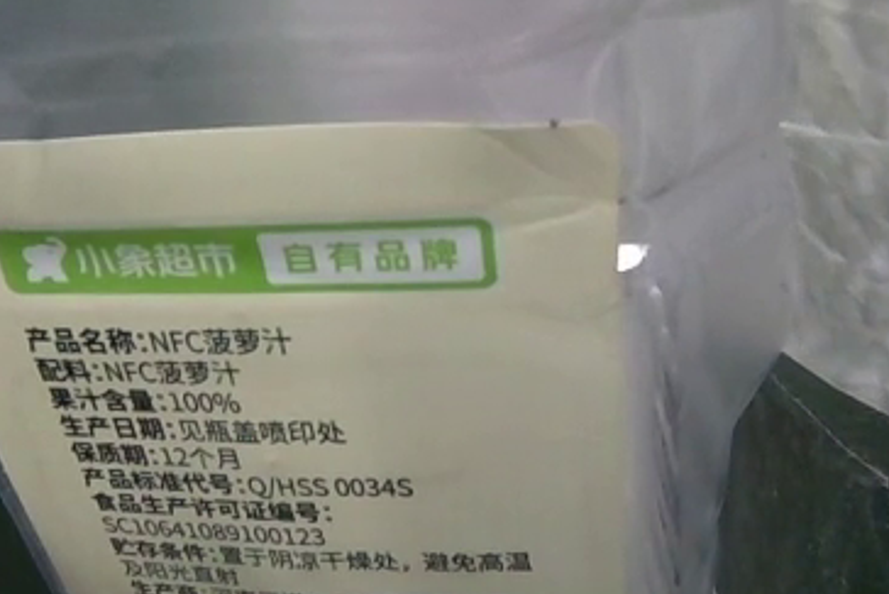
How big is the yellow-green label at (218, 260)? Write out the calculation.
Real size ≈ 3.3 cm
Edges: (1, 265), (494, 254)
Size in the image = sqrt((494 - 1)^2 + (265 - 254)^2) = 493 px
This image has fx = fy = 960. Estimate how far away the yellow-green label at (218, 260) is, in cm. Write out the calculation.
Depth = focal length * real size / size in the image = 960 * 3.3 / 493 = 6.4 cm
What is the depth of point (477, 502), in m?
0.070
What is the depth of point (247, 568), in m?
0.077
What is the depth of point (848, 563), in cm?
7.8
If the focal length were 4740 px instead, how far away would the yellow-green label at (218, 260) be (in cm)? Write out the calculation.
Depth = focal length * real size / size in the image = 4740 * 3.3 / 493 = 31.7 cm
